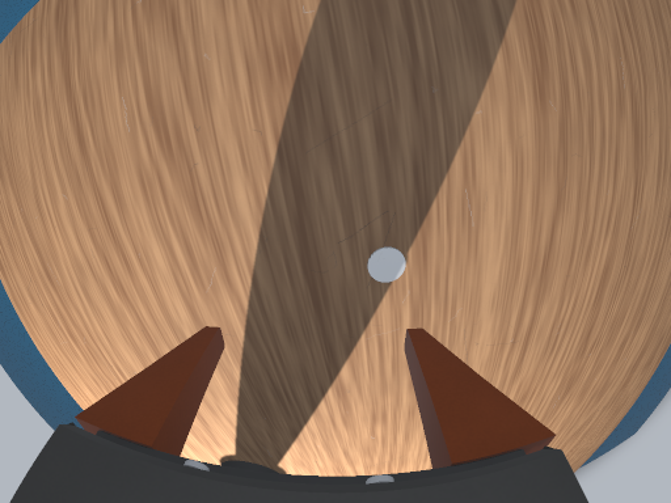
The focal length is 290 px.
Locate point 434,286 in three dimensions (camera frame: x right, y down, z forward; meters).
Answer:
(0.065, 0.023, 0.185)

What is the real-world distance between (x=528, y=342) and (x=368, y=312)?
153mm

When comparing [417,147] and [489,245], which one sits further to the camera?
[489,245]

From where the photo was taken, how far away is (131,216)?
0.546ft

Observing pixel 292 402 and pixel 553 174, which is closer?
pixel 553 174

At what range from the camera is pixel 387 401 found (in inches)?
9.23

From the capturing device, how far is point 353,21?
0.12 metres

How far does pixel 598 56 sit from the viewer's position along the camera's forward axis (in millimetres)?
113

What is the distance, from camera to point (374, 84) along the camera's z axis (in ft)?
0.45

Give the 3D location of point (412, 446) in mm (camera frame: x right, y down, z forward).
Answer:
(87, 220, 272)

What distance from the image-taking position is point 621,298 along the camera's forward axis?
19.4 centimetres

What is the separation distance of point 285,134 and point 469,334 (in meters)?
0.19

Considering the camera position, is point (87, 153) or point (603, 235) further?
point (603, 235)

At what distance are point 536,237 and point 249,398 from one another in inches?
10.61

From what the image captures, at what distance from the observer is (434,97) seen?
5.43 inches

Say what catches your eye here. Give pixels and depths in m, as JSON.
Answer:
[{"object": "coin", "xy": [387, 265], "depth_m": 0.177}]

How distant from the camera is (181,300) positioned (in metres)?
0.19

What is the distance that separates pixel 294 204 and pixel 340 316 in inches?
3.21
